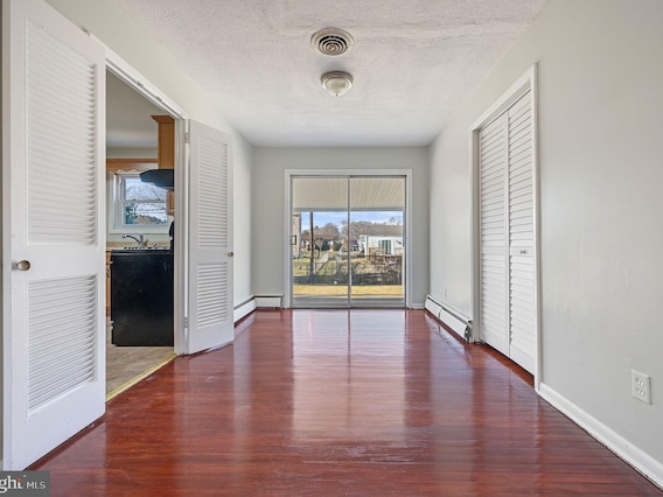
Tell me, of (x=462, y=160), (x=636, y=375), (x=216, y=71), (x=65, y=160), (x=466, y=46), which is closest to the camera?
(x=636, y=375)

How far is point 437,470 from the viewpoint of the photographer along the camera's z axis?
1.57 metres

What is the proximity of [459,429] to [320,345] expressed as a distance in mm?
1869

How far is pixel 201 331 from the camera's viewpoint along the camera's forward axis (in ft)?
11.1

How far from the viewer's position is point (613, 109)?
1.69m

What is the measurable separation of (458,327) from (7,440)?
358 cm

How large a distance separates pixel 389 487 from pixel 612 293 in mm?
1371

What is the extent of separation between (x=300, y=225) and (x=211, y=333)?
267 centimetres

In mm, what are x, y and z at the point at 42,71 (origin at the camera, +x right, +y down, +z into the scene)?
(-1360, -834, 1751)

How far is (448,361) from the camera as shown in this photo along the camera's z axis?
9.99 ft

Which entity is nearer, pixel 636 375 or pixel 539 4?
pixel 636 375

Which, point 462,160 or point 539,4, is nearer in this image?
point 539,4

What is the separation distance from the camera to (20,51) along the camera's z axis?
64.1 inches

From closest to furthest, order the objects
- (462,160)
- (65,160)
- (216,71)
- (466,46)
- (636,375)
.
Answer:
(636,375), (65,160), (466,46), (216,71), (462,160)

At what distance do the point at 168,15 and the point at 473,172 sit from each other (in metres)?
2.91

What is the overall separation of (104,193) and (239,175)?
2.94 meters

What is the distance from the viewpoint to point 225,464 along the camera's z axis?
5.39ft

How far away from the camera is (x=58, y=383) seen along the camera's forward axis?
1.84m

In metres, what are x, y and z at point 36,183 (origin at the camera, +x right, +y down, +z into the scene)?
(-1.37, -0.30, 1.73)

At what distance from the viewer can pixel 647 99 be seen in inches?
58.8

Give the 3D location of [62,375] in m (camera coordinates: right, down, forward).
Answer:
(-1.35, 0.64, 1.86)

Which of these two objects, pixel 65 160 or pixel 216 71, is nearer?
pixel 65 160

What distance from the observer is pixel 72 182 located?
1.94m
